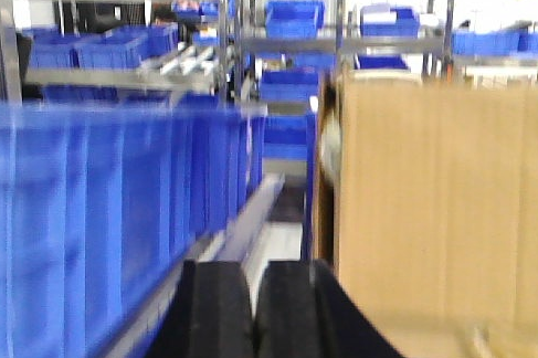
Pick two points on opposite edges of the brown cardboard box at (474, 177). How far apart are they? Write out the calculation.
True size ≈ 14.9 cm
Edge pixels: (467, 328), (479, 91)
Size in the image = √((479 − 467)² + (328 − 91)²) = 237 px
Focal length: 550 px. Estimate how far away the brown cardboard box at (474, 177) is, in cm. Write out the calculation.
Depth = focal length × true size / size in the image = 550 × 14.9 / 237 = 34.6 cm
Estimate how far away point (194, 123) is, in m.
0.661
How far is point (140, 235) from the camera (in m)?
0.479
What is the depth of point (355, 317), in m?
0.089
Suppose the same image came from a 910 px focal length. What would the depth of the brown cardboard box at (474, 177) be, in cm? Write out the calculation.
Depth = focal length × true size / size in the image = 910 × 14.9 / 237 = 57.2 cm
